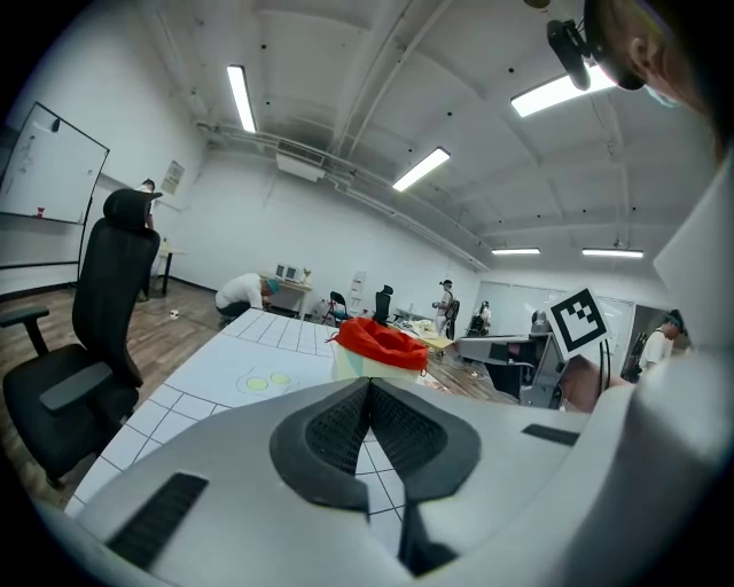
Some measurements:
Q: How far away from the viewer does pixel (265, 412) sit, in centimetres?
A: It's 6.1 cm away.
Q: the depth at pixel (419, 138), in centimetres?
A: Pixel (419, 138) sits about 229.4 cm away.
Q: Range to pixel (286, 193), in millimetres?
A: About 3147 mm from the camera.
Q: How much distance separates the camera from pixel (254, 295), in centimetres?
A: Pixel (254, 295) sits about 173.2 cm away.
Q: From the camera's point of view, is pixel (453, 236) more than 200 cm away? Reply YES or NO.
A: YES.
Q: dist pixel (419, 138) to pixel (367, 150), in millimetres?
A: It comes to 1064 mm.
